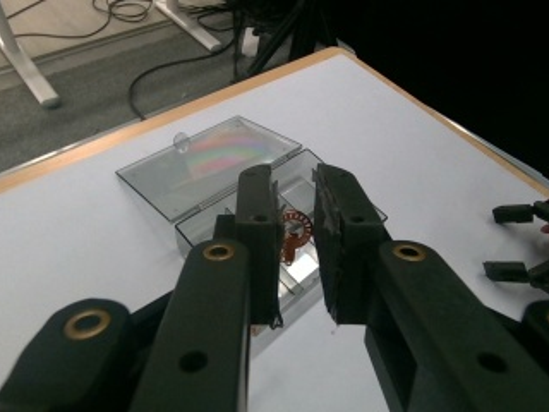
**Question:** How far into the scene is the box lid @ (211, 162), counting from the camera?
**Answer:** Roughly 42.8 cm from the viewpoint.

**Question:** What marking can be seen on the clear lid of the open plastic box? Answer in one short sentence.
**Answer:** The clear lid shows a faint rainbow-coloured sheen.

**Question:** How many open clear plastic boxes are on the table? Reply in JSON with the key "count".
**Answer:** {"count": 1}

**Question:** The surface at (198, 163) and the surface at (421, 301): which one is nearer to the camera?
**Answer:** It looks like the surface at (421, 301) is nearer.

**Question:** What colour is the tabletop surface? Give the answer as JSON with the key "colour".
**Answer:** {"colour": "white"}

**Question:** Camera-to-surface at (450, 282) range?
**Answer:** Close to 6.7 cm.

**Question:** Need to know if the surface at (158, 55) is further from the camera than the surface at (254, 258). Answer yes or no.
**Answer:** yes

